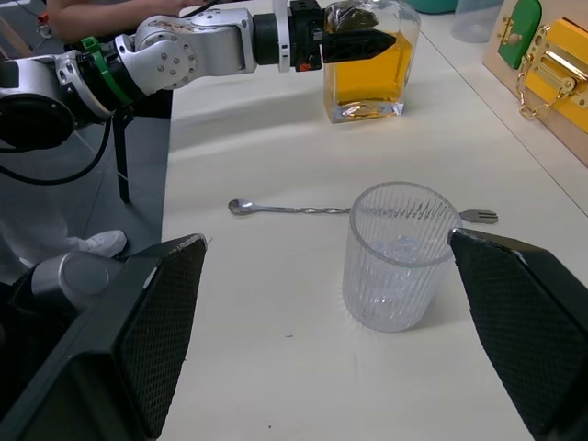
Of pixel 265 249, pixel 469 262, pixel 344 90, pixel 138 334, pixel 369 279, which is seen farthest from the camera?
pixel 344 90

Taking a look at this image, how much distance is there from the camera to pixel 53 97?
0.32 metres

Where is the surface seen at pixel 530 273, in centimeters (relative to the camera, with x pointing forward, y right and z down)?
(7.0, 4.7, 1.1)

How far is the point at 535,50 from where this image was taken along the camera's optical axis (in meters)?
0.40

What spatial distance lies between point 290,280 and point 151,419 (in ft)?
0.78

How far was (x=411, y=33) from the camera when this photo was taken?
0.37m

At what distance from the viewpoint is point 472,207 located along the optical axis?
1.129 ft

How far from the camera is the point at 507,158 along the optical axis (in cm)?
38.4

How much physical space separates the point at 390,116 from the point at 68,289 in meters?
0.45

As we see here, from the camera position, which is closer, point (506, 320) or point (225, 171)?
point (506, 320)

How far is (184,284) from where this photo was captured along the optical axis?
83 mm

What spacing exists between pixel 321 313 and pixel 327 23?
0.906 feet

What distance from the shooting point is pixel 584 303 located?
0.208 ft

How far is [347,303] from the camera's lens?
0.917 feet

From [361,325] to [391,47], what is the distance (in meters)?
0.28

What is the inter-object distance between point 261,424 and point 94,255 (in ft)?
1.17

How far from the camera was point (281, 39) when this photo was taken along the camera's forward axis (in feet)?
1.13

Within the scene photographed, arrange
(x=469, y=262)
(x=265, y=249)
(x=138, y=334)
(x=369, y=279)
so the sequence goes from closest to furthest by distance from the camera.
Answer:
(x=138, y=334) < (x=469, y=262) < (x=369, y=279) < (x=265, y=249)

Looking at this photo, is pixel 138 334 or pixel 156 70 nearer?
pixel 138 334

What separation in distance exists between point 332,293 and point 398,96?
0.26 metres

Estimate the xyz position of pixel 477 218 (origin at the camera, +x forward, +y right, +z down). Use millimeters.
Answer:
(333, 171, 1)

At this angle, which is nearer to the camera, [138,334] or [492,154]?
[138,334]

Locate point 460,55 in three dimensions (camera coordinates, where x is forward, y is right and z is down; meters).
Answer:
(0.526, 0.248, -0.239)
